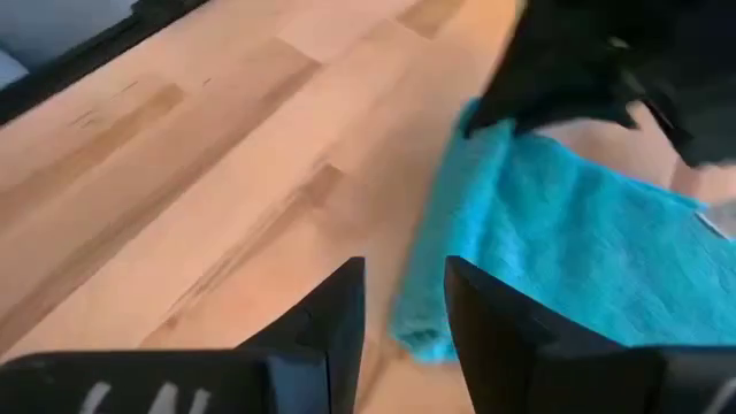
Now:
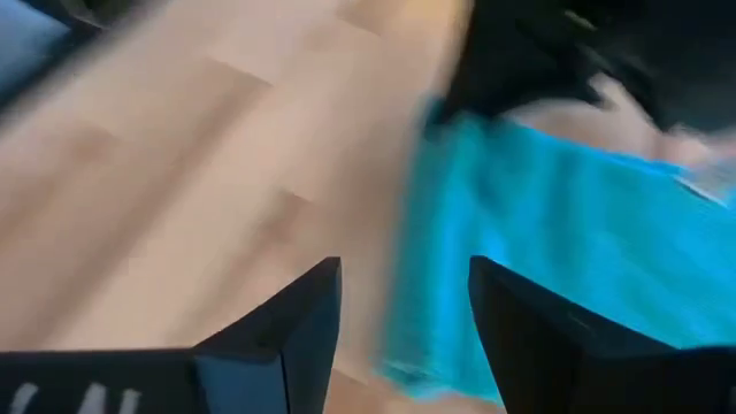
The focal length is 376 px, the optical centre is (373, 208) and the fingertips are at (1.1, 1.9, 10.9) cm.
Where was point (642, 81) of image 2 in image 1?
[671, 110]
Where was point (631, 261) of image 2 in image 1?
[639, 279]
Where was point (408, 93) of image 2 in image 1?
[453, 91]
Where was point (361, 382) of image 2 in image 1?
[375, 342]
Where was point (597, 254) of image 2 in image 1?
[607, 268]
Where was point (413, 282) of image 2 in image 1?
[432, 262]
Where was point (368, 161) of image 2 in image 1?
[404, 150]
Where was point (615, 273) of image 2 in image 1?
[621, 287]
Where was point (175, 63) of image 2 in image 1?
[245, 40]
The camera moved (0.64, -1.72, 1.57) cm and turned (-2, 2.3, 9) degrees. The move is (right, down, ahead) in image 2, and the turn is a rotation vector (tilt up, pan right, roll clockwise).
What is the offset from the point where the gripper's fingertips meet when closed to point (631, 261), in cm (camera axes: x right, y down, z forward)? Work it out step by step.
In image 1: (639, 279)
Lens distortion: small
Corrected for the turn = (639, 279) rotated by (2, -2.3, -9) degrees = (623, 224)
Shift in y = 224 - 261 = -37 px
Pixels from centre = 224 - 208 = 16 px
Depth = (focal length × move down - pixels from centre × move ahead) / shift = (376 × (-1.72) - 16 × 1.57) / (-37) = (-646.72 - 25.12) / (-37) = -671.84 / (-37) = 18.2 cm
Right of the camera = (x - centre x) × depth / focal length = (631 - 373) × 18.2 / 376 = 12.5 cm
Down from the camera = (y - centre y) × depth / focal length = (261 - 208) × 18.2 / 376 = 2.6 cm
Offset = (right, down, depth) - fingertips = (12.5, 2.6, 18.2) - (1.1, 1.9, 10.9) = (11.4, 0.7, 7.3) cm
Between the fingers? no
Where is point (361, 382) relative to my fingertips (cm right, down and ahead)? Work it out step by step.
In image 1: (375, 342)
Lens distortion: small
Corrected for the turn = (375, 342) rotated by (2, -2.3, -9) degrees = (380, 327)
Shift in y = 327 - 382 = -55 px
Pixels from centre = 327 - 208 = 119 px
Depth = (focal length × move down - pixels from centre × move ahead) / shift = (376 × (-1.72) - 119 × 1.57) / (-55) = (-646.72 - 186.83) / (-55) = -833.55 / (-55) = 15.2 cm
Right of the camera = (x - centre x) × depth / focal length = (361 - 373) × 15.2 / 376 = -0.5 cm
Down from the camera = (y - centre y) × depth / focal length = (382 - 208) × 15.2 / 376 = 7.0 cm
Offset = (right, down, depth) - fingertips = (-0.5, 7.0, 15.2) - (1.1, 1.9, 10.9) = (-1.6, 5.1, 4.3) cm
Between the fingers? no
